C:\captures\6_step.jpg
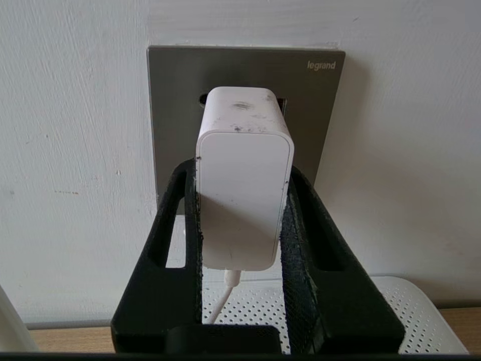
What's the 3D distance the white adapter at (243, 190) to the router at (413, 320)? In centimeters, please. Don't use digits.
Eighteen centimetres
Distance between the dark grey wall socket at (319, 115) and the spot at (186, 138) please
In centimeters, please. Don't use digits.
Seven centimetres
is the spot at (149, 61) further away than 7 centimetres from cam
Yes
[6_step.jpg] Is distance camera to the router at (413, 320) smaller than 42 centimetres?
Yes
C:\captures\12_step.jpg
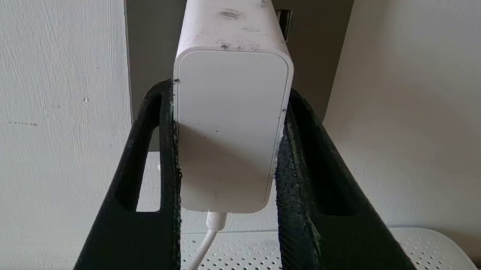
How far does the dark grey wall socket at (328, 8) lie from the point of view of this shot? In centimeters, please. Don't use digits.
Sixteen centimetres
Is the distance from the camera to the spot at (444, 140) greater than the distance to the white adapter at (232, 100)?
Yes
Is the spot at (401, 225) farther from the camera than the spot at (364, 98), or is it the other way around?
The spot at (401, 225)
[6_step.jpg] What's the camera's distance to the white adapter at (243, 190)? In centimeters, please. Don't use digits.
Eleven centimetres
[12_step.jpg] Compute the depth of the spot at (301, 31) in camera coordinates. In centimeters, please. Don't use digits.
Sixteen centimetres
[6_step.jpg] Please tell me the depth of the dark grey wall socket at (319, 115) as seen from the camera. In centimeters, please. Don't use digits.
Seventeen centimetres
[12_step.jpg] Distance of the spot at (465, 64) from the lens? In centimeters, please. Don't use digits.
Nineteen centimetres
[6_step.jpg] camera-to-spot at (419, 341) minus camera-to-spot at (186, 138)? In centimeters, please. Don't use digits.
Five centimetres
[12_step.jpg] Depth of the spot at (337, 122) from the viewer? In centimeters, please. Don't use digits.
Twenty centimetres
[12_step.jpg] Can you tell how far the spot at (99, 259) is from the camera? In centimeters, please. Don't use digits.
Seven centimetres
